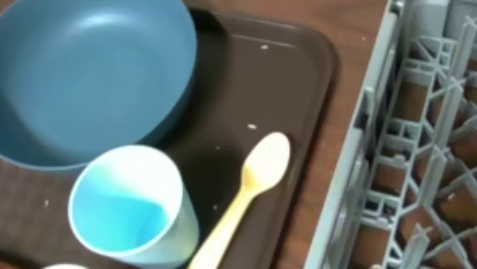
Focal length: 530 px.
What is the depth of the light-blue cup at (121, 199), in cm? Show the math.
Physical size ≈ 8.7 cm
Opposite edges: (75, 184), (198, 225)
Size in the image = √((198 - 75)² + (225 - 184)²) = 130 px
Distance = focal length × physical size / size in the image = 530 × 8.7 / 130 = 35.5 cm
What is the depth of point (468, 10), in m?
0.42
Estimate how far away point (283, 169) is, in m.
0.42
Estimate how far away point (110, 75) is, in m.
0.48
